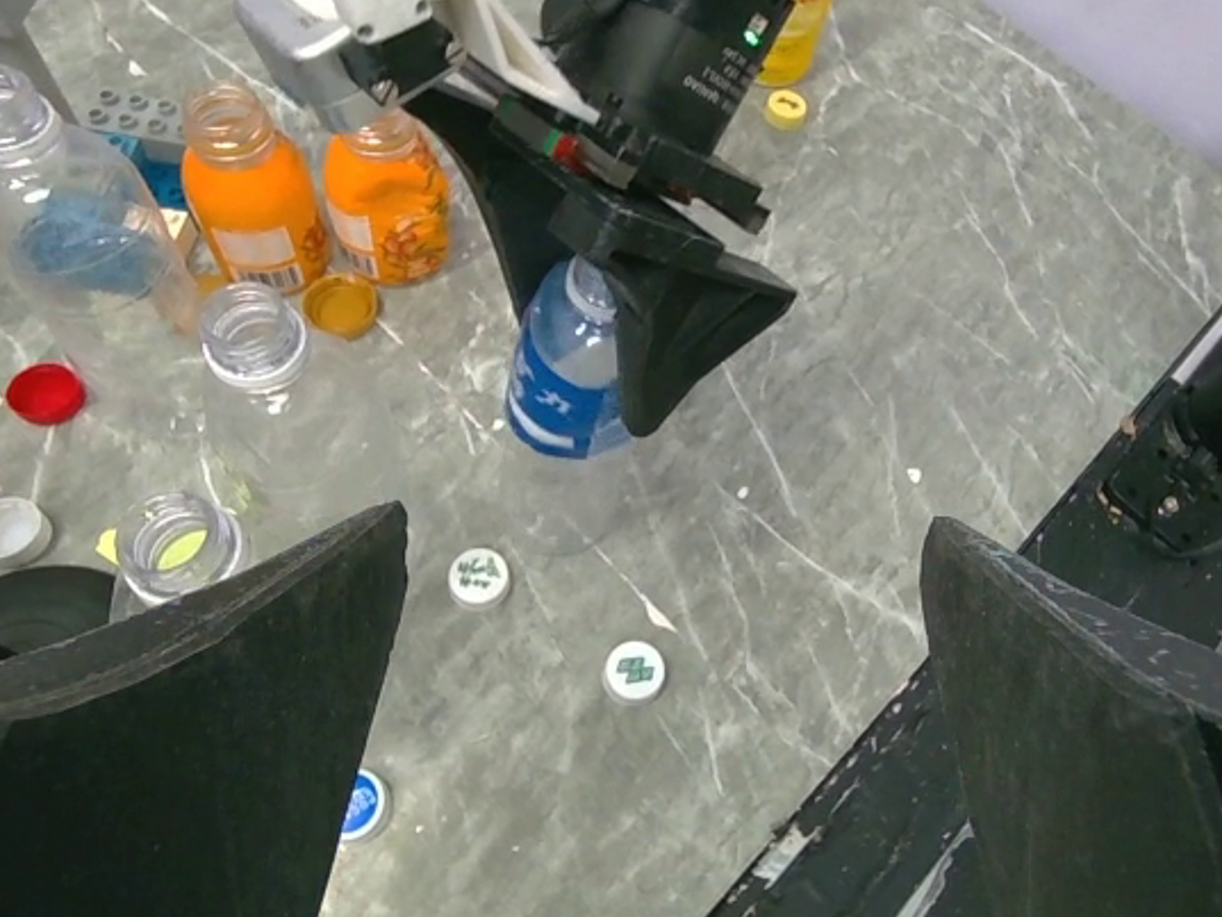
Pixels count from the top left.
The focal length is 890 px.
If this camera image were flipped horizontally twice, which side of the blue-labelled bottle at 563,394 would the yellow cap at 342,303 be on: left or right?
left

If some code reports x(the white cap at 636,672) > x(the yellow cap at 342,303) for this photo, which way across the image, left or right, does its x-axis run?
right

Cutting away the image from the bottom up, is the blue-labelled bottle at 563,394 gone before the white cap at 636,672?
no

